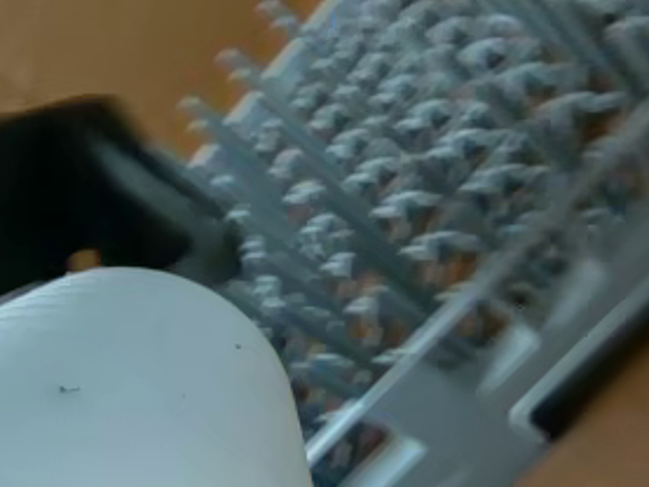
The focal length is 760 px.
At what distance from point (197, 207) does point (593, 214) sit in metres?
0.173

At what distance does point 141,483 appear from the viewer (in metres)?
0.067

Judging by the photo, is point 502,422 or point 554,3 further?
point 554,3

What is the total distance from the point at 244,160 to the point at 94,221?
0.418m

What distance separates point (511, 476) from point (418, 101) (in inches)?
11.46

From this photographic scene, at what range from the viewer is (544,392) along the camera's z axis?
1.089ft

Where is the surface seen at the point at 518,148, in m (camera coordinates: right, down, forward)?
(0.114, -0.055, 0.452)

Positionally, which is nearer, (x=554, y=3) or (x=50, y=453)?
(x=50, y=453)

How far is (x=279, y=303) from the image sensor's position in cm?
52.7

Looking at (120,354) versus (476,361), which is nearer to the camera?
(120,354)

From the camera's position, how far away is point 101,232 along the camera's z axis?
0.699ft

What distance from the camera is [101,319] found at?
10.1 cm

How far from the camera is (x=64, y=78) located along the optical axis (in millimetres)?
789

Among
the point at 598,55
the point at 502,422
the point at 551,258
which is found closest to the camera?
the point at 551,258

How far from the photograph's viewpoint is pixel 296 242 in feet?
1.829

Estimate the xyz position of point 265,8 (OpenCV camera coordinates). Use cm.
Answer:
(-5.6, -22.3, 74.4)

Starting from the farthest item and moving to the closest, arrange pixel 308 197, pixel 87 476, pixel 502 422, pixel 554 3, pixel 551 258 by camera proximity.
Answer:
pixel 308 197 → pixel 554 3 → pixel 502 422 → pixel 551 258 → pixel 87 476

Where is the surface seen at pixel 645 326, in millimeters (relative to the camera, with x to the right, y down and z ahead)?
(145, 38, 343)

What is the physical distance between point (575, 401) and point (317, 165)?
29.8cm

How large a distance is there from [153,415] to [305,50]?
2.056ft

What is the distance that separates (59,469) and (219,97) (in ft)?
2.520

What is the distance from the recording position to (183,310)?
0.119m

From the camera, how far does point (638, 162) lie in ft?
0.946
